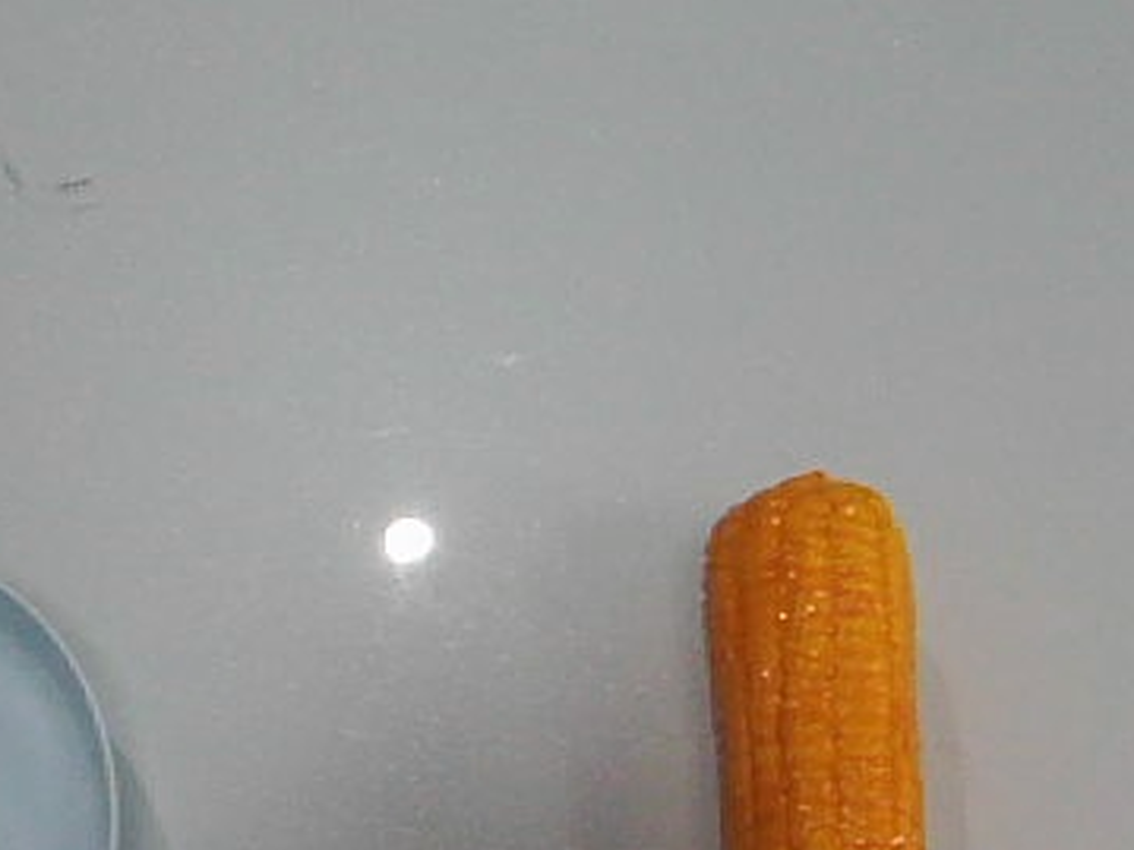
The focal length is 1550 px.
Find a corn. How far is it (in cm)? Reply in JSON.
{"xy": [810, 567], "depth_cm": 32.0}
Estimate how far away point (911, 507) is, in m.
0.374
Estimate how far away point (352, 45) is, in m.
0.478
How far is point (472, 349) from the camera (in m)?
0.417
